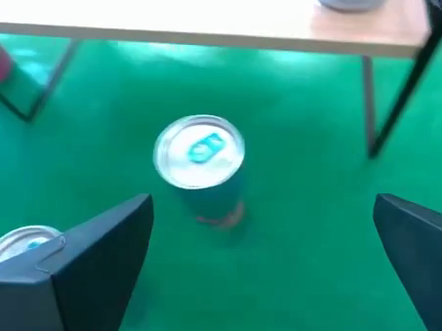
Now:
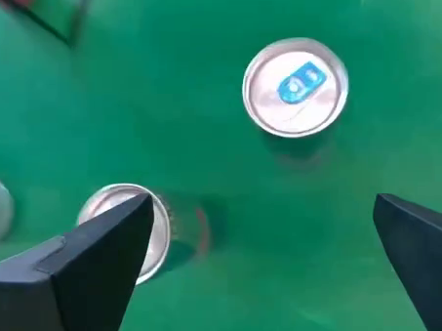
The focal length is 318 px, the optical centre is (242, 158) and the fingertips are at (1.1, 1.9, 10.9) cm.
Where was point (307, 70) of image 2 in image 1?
[213, 139]
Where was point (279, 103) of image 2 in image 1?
[188, 162]
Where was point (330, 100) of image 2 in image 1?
[230, 161]
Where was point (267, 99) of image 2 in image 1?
[178, 159]
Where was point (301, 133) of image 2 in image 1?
[204, 187]
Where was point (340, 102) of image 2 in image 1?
[237, 162]
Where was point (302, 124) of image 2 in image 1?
[205, 180]
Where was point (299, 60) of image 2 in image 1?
[206, 131]
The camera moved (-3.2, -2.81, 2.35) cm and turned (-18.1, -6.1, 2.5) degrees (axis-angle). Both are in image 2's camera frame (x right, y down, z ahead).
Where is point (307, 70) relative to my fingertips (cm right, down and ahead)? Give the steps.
Match in image 1: (213, 139)
Lens distortion: small
With the camera's turn undone = (213, 139) rotated by (18.1, 6.1, -2.5) degrees = (243, 34)
Shift in x = 243 − 307 = -64 px
Pixels from centre = 243 − 242 = 1 px
Depth = (focal length × move right − pixels from centre × move ahead) / shift = (318 × (-3.2) − 1 × 2.35) / (-64) = (-1017.6 − 2.35) / (-64) = -1019.95 / (-64) = 15.9 cm
Right of the camera = (x − centre x) × depth / focal length = (307 − 242) × 15.9 / 318 = 3.2 cm
Down from the camera = (y − centre y) × depth / focal length = (70 − 158) × 15.9 / 318 = -4.4 cm
From the fingertips = (right, down, depth) − fingertips = (3.2, -4.4, 15.9) − (1.1, 1.9, 10.9) = (2.1, -6.3, 5.0) cm
Between the fingers? no
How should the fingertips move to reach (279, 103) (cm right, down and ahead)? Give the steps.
Match in image 1: (188, 162)
Lens distortion: small
With the camera's turn undone = (188, 162) rotated by (18.1, 6.1, -2.5) degrees = (219, 61)
Shift in x = 219 − 279 = -60 px
Pixels from centre = 219 − 242 = -23 px
Depth = (focal length × move right − pixels from centre × move ahead) / shift = (318 × (-3.2) − (-23) × 2.35) / (-60) = (-1017.6 − (-54.05)) / (-60) = -963.55 / (-60) = 16.1 cm
Right of the camera = (x − centre x) × depth / focal length = (279 − 242) × 16.1 / 318 = 1.9 cm
Down from the camera = (y − centre y) × depth / focal length = (103 − 158) × 16.1 / 318 = -2.8 cm
From the fingertips = (right, down, depth) − fingertips = (1.9, -2.8, 16.1) − (1.1, 1.9, 10.9) = (0.8, -4.7, 5.2) cm
Between the fingers? no
